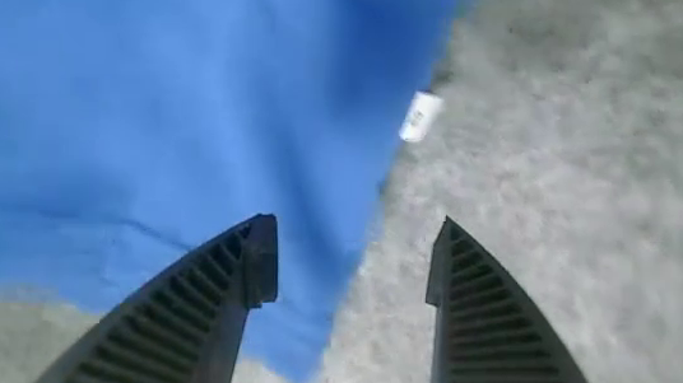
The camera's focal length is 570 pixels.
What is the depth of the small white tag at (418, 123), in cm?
17.5
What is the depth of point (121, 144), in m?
0.19
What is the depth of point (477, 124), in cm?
17.4
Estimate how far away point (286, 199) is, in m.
0.19
